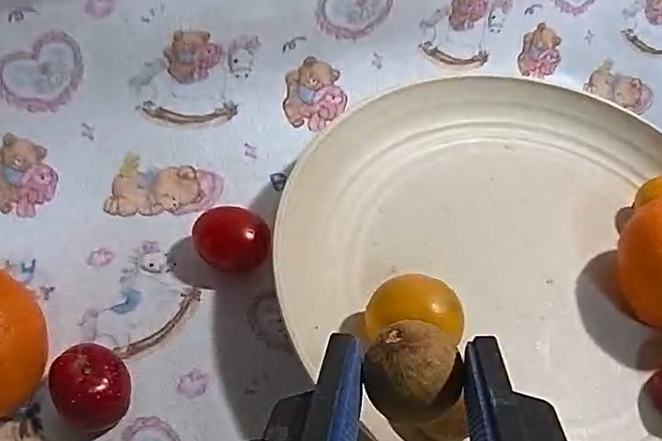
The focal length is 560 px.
I'm wondering whether the small brown round fruit at [411, 364] is less wide than 3.9 centimetres.
1. Yes
2. No
-> 1.
Which is farther out, the small brown round fruit at [411, 364] or the red fruit at [89, 385]?
1. the red fruit
2. the small brown round fruit
-> 1.
